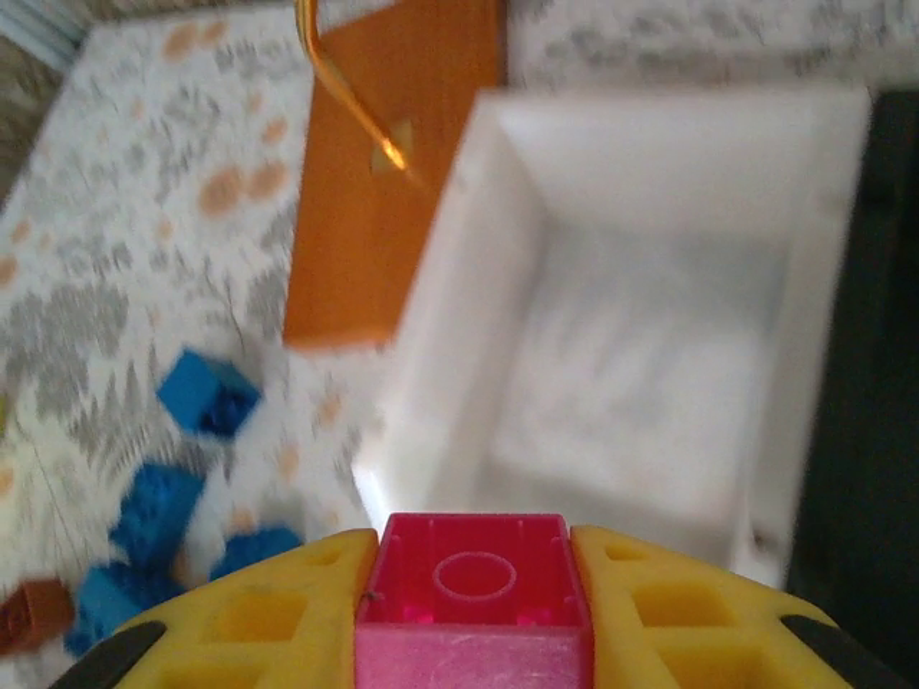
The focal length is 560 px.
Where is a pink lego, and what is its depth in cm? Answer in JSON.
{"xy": [474, 602], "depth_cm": 7.3}
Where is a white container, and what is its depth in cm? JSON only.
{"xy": [610, 343], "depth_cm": 23.6}
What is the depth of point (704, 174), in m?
0.192
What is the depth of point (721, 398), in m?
0.213
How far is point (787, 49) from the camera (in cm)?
24.4
